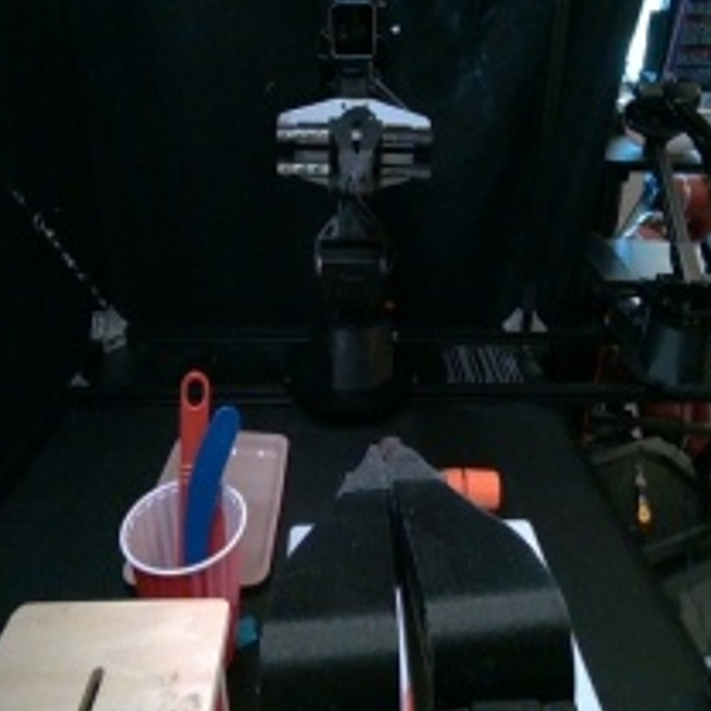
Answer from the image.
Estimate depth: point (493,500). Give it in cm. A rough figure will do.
48
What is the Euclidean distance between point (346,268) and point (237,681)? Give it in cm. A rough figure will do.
52
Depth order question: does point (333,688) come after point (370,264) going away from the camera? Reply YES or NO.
NO.
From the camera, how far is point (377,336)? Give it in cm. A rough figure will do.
62
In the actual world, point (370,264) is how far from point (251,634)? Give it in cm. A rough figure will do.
51
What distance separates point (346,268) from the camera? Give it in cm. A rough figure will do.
58
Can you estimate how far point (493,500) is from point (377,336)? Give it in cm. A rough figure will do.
21
